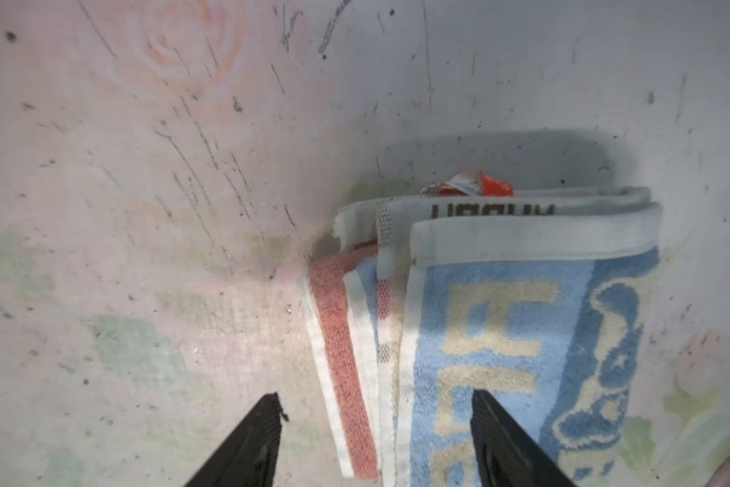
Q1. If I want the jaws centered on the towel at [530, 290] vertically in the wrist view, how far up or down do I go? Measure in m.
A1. Up 0.024 m

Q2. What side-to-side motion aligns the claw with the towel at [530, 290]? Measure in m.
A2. Right 0.060 m

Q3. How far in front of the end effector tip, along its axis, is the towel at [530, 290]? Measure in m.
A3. 0.026 m

